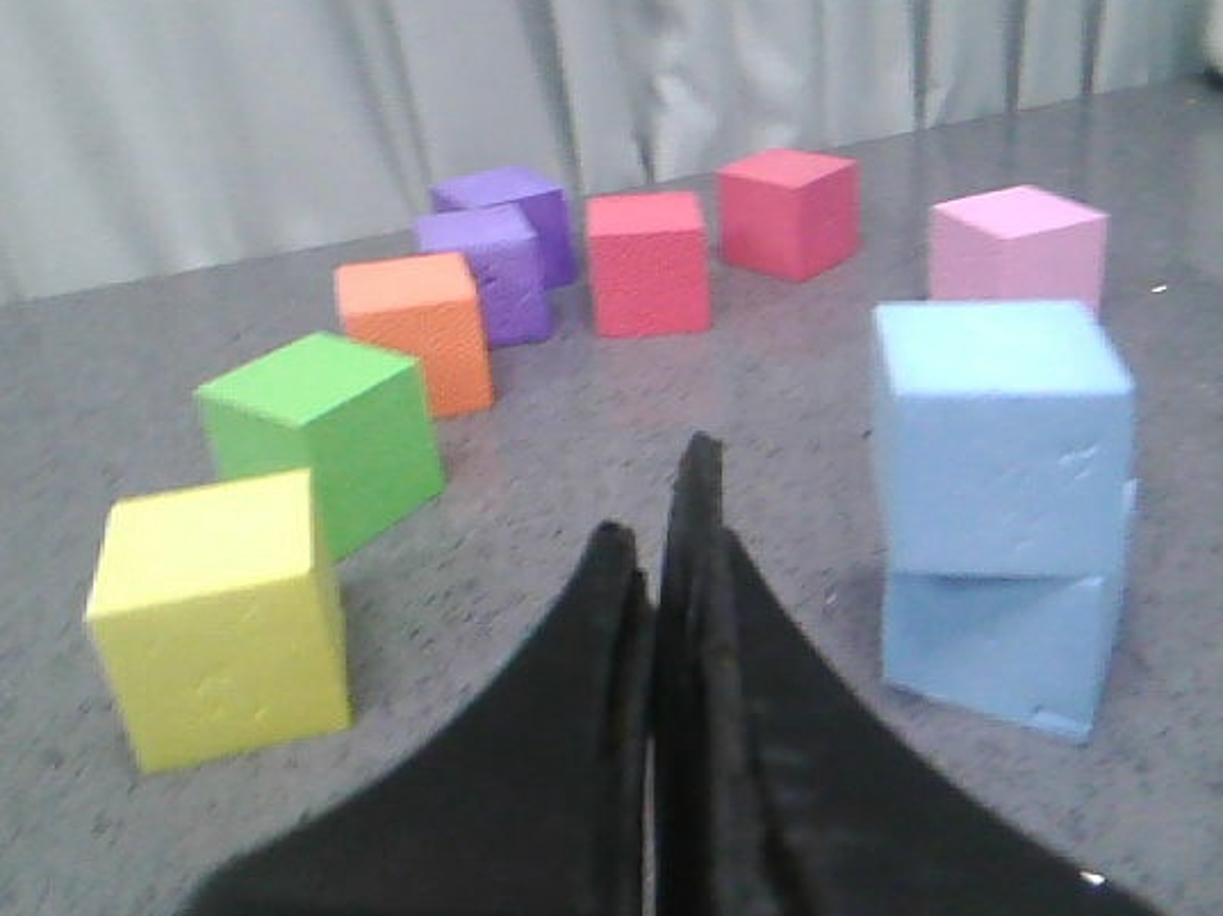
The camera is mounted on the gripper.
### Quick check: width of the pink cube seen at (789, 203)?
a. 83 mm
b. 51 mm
a.

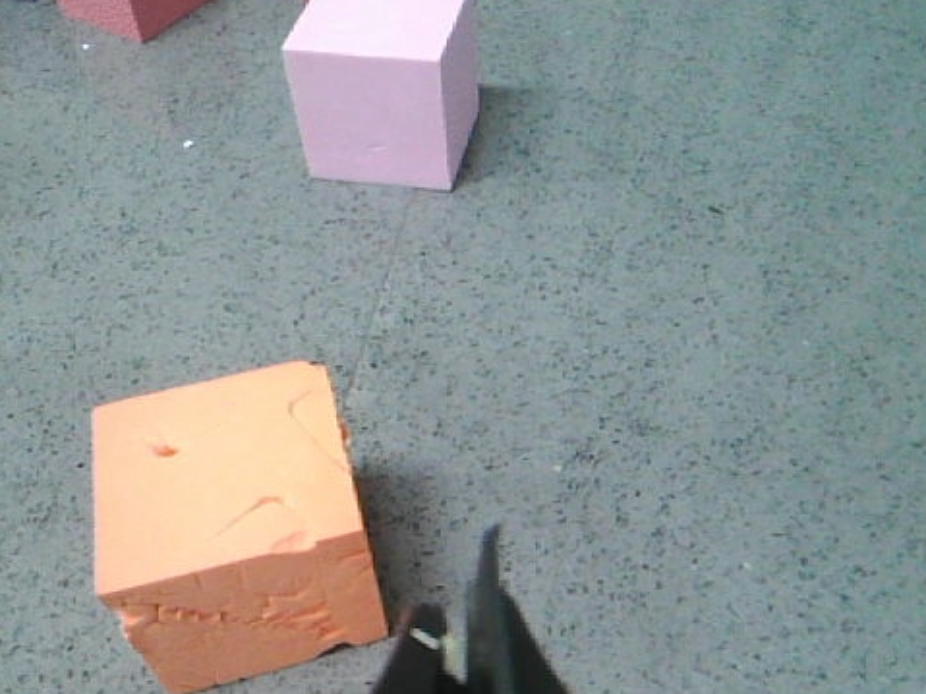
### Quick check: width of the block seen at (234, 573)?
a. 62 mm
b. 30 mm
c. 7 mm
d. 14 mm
a.

